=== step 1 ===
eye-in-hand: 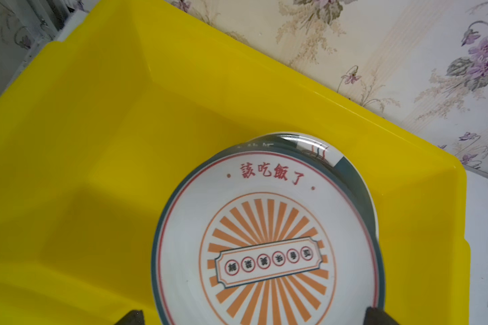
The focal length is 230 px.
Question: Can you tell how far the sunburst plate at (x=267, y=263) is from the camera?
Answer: 17.2 centimeters

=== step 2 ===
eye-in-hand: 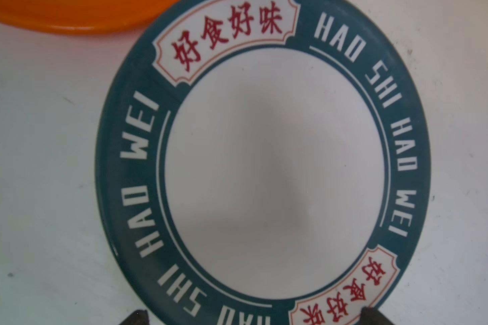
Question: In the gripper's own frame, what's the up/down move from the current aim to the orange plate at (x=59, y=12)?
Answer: 10.8 centimeters up

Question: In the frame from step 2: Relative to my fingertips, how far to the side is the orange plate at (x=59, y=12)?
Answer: 7.7 centimeters to the left

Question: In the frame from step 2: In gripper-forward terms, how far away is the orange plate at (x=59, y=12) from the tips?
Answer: 5.0 centimeters

